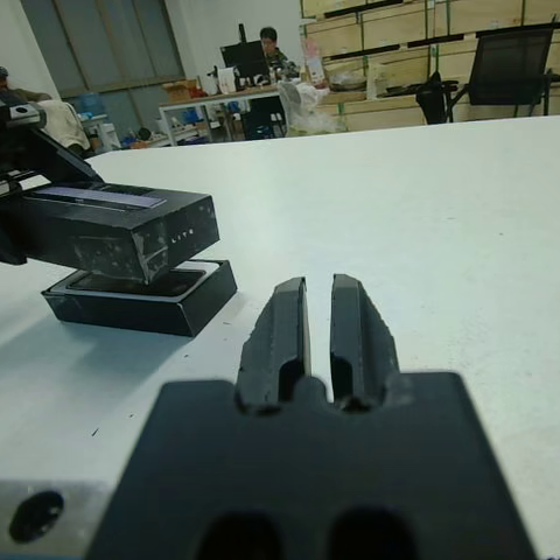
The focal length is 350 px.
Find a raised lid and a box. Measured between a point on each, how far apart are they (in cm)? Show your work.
Raised lid: pixel (123, 230), depth ≈ 15.6 cm
Box: pixel (169, 312), depth ≈ 18.3 cm
Difference across the image ≈ 3.9 cm
Depth difference = 18.3 − 15.6 = 2.7 cm
Straight-line distance = √(difference across the image² + depth difference²) = √(3.9² + 2.7²) = 4.7 cm
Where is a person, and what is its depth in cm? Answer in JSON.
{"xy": [272, 47], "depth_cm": 347.3}
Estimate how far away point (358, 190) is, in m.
0.36
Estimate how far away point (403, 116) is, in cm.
250.4
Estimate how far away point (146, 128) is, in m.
4.22
